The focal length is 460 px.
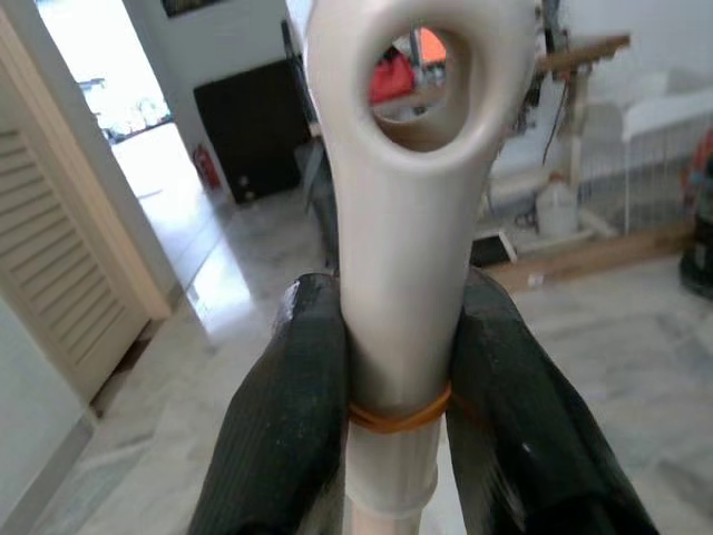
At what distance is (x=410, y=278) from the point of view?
6.7 cm

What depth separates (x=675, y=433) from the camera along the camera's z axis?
0.923 meters

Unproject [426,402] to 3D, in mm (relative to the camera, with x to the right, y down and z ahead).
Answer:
(12, 24, 82)

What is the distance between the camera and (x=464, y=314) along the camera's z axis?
0.263 feet

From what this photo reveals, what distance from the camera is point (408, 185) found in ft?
0.200

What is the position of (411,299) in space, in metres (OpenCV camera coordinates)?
(0.008, 0.005, 0.069)

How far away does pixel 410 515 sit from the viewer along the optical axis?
0.385ft

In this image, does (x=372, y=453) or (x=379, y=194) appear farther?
(x=372, y=453)

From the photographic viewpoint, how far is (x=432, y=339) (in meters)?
0.074

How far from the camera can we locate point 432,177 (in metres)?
0.061

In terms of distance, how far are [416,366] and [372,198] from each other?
0.030 metres

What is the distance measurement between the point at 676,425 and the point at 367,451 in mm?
1109

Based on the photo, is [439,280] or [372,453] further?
[372,453]

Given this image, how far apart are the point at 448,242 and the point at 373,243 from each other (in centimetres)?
1.1

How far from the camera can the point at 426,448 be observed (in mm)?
93

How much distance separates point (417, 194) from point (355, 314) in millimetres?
24

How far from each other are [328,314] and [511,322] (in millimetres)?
33

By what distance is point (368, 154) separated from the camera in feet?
0.195

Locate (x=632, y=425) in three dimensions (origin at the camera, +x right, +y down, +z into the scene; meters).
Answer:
(0.584, 0.334, 0.956)

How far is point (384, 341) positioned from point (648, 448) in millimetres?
1080
